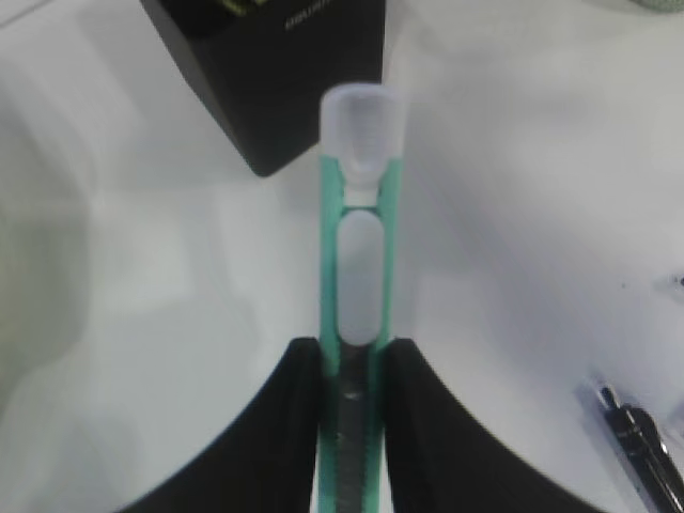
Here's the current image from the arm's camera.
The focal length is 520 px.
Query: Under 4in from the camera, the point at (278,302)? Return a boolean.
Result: False
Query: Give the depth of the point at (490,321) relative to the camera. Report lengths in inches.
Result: Roughly 9.0in.
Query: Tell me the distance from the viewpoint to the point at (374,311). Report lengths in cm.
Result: Depth: 10.0cm.
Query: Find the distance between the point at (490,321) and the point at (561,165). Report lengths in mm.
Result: 81mm or so.
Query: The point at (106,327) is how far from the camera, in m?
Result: Approximately 0.235m.
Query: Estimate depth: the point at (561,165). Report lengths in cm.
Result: Approximately 24.4cm.
